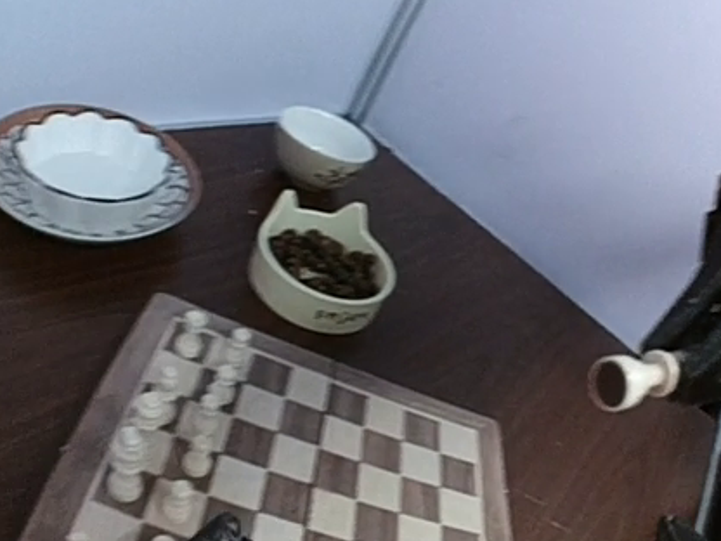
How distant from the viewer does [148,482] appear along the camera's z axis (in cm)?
29.9

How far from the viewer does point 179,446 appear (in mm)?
326

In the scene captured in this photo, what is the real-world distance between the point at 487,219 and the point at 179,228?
49.1 centimetres

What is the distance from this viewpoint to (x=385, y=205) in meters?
0.722

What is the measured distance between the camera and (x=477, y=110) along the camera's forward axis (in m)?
0.828

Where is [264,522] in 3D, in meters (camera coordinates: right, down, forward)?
(-0.058, 0.142, 0.309)

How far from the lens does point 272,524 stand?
0.311 metres

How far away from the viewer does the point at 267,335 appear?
429mm

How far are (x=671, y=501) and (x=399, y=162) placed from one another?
584 mm

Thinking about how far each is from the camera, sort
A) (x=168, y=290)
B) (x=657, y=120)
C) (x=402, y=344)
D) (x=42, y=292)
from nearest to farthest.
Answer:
(x=42, y=292)
(x=168, y=290)
(x=402, y=344)
(x=657, y=120)

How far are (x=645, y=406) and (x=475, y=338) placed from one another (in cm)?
23.2

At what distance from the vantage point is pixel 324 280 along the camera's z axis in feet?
1.717

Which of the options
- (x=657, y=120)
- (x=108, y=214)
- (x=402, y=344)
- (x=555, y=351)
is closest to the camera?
(x=108, y=214)

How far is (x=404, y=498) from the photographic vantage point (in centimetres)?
36.1

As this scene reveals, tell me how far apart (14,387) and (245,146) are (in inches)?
16.98

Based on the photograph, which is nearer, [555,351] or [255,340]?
[255,340]

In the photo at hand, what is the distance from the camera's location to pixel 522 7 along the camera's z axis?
74.6cm

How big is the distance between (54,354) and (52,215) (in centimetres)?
11.7

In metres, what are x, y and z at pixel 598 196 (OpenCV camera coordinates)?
(0.322, -0.100, 0.740)

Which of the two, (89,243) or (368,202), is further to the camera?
(368,202)

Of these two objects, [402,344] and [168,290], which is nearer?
[168,290]

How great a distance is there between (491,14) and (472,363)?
20.56 inches

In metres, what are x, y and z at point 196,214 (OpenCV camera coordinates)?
(-0.158, -0.053, 0.546)
